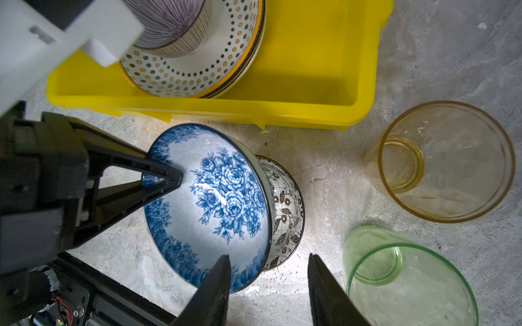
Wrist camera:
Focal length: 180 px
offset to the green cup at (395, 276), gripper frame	Right: 14.6cm, then down: 11.7cm, then forward: 6.8cm
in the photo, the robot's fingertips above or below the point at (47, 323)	Above
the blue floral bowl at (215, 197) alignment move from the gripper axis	Left: 5.0cm, then down: 2.3cm
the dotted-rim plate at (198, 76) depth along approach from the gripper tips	20.8cm
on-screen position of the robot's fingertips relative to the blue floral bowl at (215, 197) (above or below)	Below
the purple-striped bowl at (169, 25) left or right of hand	Left
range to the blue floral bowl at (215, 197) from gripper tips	9.9cm
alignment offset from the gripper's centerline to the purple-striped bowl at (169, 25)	Left: 11.0cm, then up: 12.2cm
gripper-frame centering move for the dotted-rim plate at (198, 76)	Left: 9.2cm, then up: 7.1cm
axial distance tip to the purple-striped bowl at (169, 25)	19.0cm
